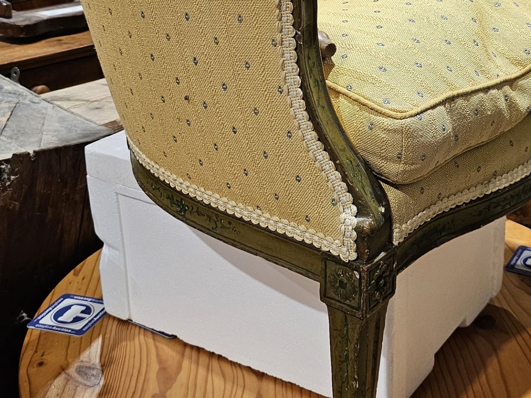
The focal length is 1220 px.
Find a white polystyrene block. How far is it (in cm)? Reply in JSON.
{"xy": [272, 291], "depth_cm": 158.3}
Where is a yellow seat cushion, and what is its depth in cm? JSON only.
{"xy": [448, 57], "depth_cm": 142.9}
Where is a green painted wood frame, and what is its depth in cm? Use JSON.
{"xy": [371, 202], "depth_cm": 131.3}
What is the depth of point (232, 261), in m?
1.604
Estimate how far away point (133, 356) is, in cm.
170.3
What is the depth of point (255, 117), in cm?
133.7
